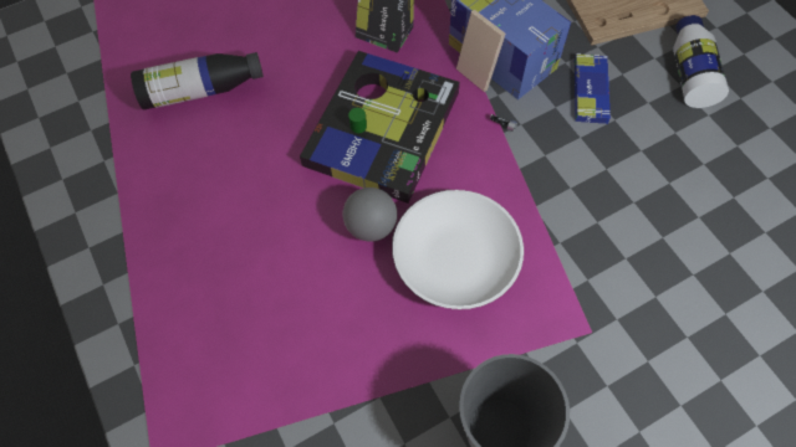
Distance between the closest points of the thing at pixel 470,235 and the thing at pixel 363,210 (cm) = 0.4
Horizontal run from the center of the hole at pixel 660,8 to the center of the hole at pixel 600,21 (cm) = 8.1
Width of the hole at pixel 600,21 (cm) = 1.5
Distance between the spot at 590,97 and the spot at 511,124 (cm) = 10.2
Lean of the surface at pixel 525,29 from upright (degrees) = 90
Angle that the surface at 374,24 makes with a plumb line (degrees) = 18
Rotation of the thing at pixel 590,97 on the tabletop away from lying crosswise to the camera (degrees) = 84
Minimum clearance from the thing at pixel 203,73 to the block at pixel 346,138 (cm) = 9.1
